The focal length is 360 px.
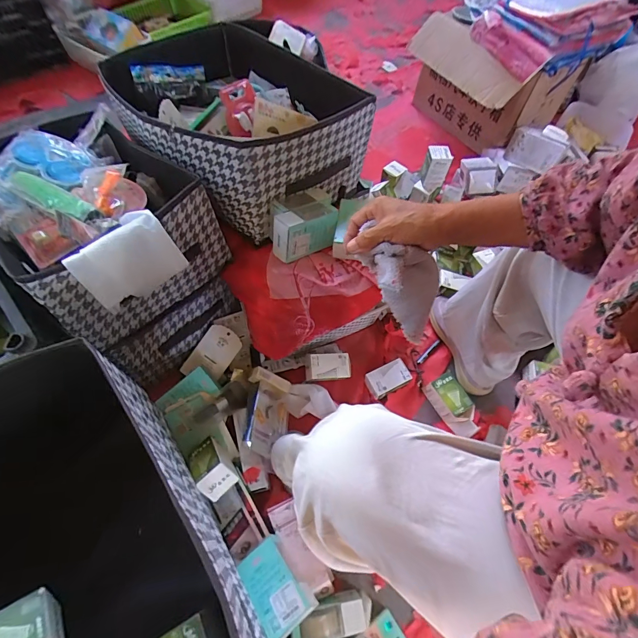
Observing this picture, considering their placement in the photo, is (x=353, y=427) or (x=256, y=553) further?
(x=256, y=553)

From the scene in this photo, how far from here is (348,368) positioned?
72.6 centimetres

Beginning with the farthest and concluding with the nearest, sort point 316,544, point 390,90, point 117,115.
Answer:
point 390,90, point 117,115, point 316,544

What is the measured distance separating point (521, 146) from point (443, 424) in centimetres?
70.2

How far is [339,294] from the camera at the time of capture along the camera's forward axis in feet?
2.03

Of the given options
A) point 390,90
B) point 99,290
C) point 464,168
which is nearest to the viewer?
point 99,290

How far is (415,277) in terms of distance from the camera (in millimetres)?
451

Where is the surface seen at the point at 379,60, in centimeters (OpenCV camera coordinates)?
(23.8, -102.5, 143.4)

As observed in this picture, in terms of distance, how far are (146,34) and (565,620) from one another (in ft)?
5.15

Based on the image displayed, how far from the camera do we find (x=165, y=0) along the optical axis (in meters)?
1.34

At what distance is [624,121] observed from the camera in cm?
123.4

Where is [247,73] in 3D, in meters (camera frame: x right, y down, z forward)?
(-0.140, -0.482, 0.711)

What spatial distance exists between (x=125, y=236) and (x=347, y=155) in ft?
1.35

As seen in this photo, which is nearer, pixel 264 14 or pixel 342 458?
pixel 342 458

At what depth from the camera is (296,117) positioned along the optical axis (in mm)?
634

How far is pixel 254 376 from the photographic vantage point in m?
0.70

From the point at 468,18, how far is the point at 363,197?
0.82m

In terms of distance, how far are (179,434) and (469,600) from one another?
1.718ft

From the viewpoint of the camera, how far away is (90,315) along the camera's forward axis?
51.3cm

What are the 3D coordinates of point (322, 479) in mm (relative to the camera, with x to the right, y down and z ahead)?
(2, 115, 258)

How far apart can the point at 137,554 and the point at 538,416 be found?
1.569 ft

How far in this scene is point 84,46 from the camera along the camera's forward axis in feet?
3.61

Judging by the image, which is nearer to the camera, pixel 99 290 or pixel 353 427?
pixel 353 427
